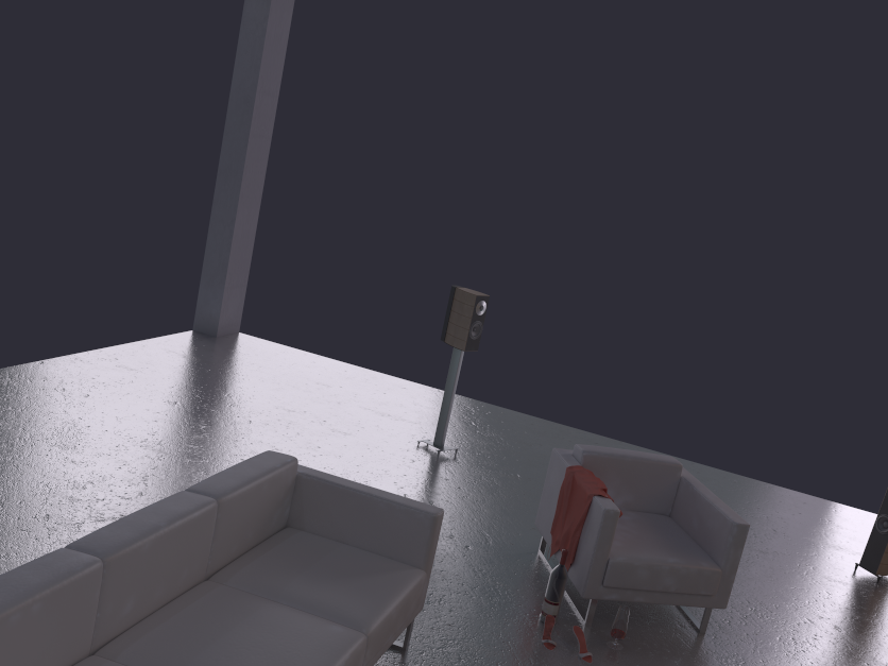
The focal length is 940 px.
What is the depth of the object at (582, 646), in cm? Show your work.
Edge pixels: (574, 625), (588, 663)
Physical size ≈ 21.6 cm
Apparent size = √((588 − 574)² + (663 − 625)²) = 40 px
Depth = focal length × physical size ÷ apparent size = 940 × 21.6 ÷ 40 = 507.6 cm
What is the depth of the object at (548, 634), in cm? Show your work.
Edge pixels: (549, 614), (549, 649)
Physical size ≈ 19.0 cm
Apparent size = 649 − 614 = 35 px
Depth = focal length × physical size ÷ apparent size = 940 × 19.0 ÷ 35 = 510.3 cm
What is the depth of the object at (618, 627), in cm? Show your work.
Edge pixels: (625, 605), (613, 648)
Physical size ≈ 24.3 cm
Apparent size = √((625 − 613)² + (648 − 605)²) = 45 px
Depth = focal length × physical size ÷ apparent size = 940 × 24.3 ÷ 45 = 507.6 cm
